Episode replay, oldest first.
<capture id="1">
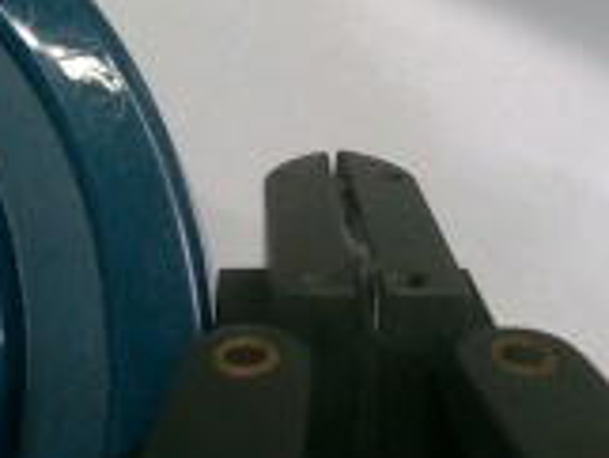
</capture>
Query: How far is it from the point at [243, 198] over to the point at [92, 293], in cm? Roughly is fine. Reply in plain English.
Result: ~8 cm
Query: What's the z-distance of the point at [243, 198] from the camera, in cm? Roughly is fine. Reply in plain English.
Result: Roughly 16 cm from the viewpoint.
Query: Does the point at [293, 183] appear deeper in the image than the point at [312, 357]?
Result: yes
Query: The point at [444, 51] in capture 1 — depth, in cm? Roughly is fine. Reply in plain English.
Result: 17 cm.
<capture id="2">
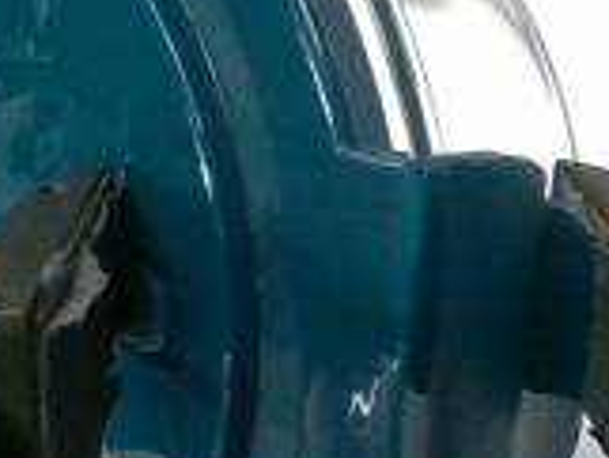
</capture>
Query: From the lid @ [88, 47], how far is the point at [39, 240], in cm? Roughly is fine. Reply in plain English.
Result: 4 cm or so.
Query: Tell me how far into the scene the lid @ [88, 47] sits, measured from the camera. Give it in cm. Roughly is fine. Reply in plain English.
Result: It's about 11 cm away.
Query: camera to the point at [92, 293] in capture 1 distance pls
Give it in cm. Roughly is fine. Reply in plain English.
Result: Depth: 8 cm.
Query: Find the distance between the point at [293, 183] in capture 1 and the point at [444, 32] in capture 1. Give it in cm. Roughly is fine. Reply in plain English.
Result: roughly 7 cm
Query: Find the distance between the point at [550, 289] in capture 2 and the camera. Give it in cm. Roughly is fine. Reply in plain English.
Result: It's about 8 cm away.
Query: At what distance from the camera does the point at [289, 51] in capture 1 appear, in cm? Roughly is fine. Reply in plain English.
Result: Roughly 17 cm.
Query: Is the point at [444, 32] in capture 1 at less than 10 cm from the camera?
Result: no
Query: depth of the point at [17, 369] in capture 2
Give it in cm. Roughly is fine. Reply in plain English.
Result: The depth is 7 cm.
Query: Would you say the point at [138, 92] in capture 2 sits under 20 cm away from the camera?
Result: yes
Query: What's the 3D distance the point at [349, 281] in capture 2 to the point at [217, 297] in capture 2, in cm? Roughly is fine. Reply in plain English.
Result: roughly 2 cm
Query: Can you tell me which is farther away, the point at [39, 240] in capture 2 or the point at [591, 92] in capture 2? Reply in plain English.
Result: That would be the point at [591, 92] in capture 2.
